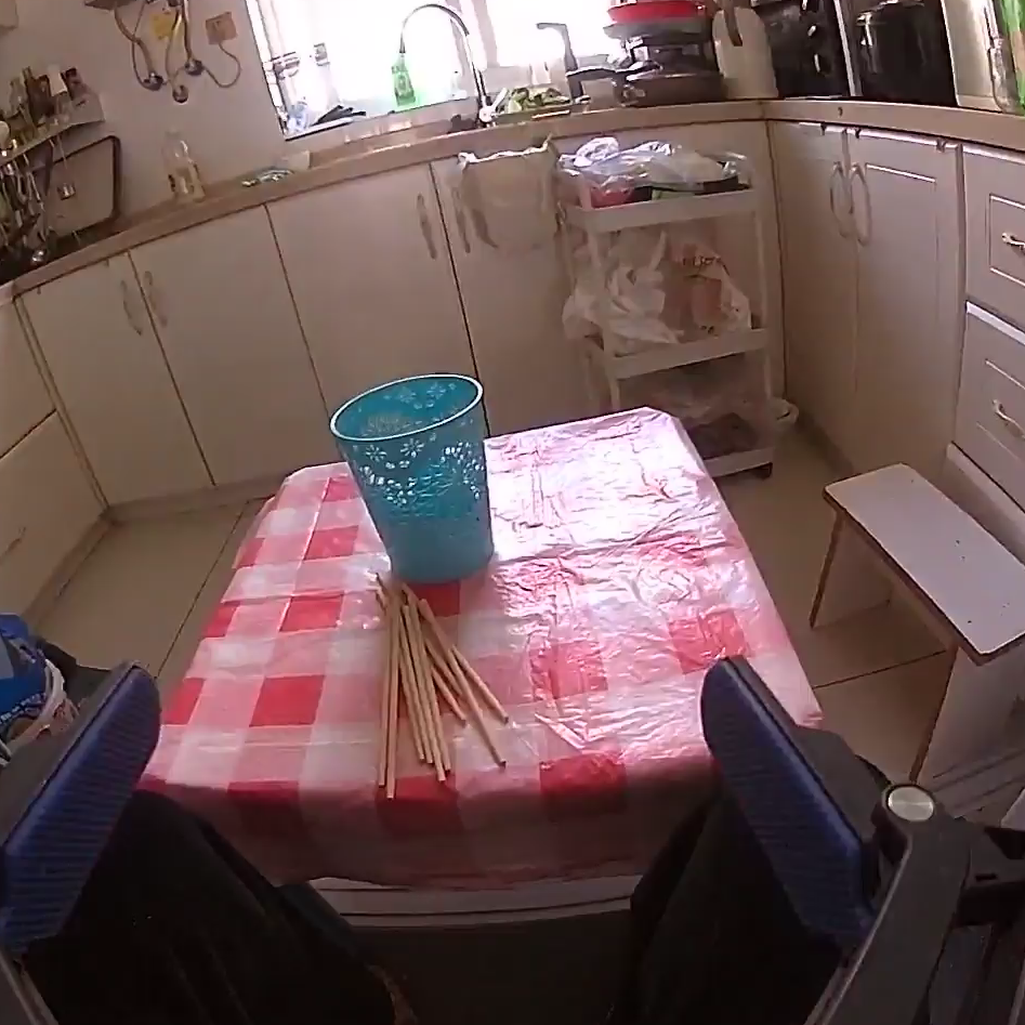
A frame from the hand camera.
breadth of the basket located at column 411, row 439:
11.1 cm
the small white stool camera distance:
72.7 cm
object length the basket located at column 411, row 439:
19.4 cm
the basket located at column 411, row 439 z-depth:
53.5 cm
